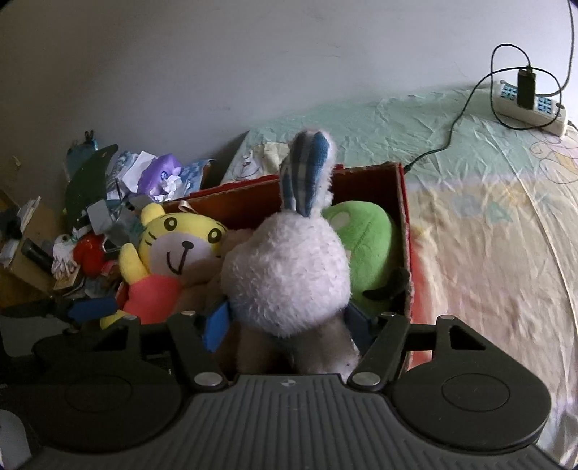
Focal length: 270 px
(1) Distance of the point at (151, 255) from the lens? Use centimeters.
Solution: About 25.2 centimetres.
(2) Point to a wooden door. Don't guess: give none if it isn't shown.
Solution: none
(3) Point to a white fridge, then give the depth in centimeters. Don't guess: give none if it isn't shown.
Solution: none
(4) What distance is there between the point at (336, 201) and the sheet at (506, 224)? Use centimeters. Don't guess: give none if it isn't shown.
Solution: About 22.2 centimetres.
